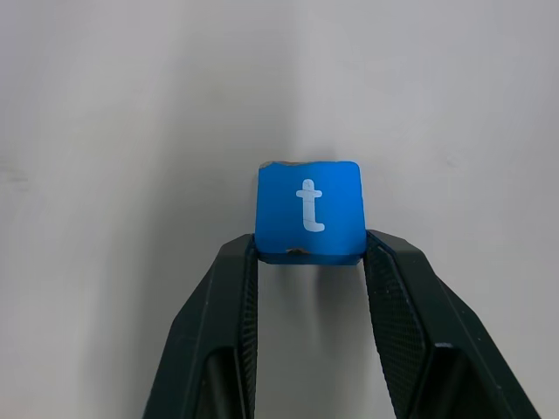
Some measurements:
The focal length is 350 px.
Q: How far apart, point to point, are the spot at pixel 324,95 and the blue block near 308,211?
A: 64 millimeters
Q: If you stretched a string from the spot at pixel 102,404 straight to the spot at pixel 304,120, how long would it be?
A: 116 millimeters
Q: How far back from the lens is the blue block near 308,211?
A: 96 millimeters
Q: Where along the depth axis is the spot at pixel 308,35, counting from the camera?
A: 149 millimeters
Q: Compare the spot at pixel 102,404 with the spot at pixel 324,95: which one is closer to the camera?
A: the spot at pixel 102,404
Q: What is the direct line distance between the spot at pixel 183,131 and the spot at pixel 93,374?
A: 86 millimeters
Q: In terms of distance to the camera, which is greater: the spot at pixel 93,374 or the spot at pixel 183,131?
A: the spot at pixel 183,131
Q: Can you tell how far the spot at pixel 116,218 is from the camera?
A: 117 millimeters
